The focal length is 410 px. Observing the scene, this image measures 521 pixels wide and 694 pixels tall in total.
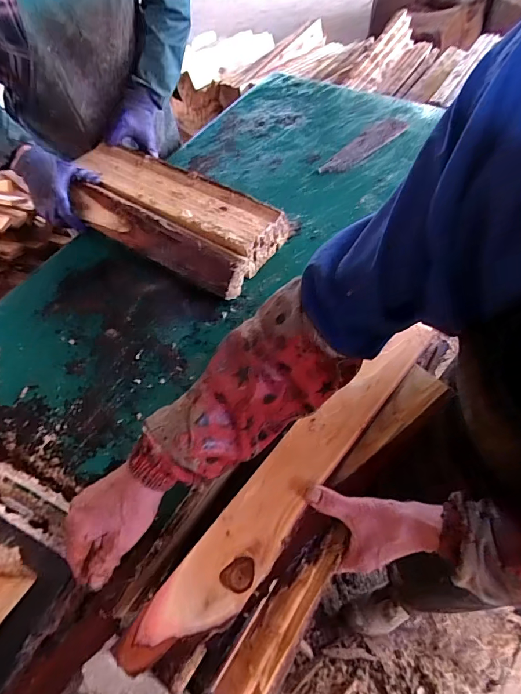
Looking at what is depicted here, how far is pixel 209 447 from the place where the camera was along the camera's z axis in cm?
39.2

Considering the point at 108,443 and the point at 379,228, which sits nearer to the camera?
the point at 379,228

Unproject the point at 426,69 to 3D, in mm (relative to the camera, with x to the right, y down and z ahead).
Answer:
(543, -905, 1353)

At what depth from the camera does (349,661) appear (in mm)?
1038

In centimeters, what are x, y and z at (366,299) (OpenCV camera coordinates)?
(9.1, -4.0, 35.1)

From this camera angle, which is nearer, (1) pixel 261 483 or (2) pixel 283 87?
(1) pixel 261 483

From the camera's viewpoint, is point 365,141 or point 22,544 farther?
point 365,141

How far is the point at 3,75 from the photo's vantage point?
798 mm

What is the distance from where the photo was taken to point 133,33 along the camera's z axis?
0.784m

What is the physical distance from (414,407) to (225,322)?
1.046 ft

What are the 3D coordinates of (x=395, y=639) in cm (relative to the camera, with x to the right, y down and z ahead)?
(35.0, 76.1, 106.5)

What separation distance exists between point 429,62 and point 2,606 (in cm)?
173.9

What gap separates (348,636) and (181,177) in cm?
117.9

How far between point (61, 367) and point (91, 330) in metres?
0.076

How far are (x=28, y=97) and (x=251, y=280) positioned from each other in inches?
23.11

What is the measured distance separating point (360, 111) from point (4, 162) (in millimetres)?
809

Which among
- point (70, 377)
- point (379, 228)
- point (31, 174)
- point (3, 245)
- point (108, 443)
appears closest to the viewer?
point (379, 228)

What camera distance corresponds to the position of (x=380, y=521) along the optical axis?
417 millimetres

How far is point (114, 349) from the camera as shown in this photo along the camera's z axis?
652 millimetres

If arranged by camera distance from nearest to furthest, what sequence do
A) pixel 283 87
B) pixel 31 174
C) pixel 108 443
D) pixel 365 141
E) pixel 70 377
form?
pixel 108 443
pixel 70 377
pixel 31 174
pixel 365 141
pixel 283 87

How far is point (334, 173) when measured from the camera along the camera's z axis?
0.889 meters

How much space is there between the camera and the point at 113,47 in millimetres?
775

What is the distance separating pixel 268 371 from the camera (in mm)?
390
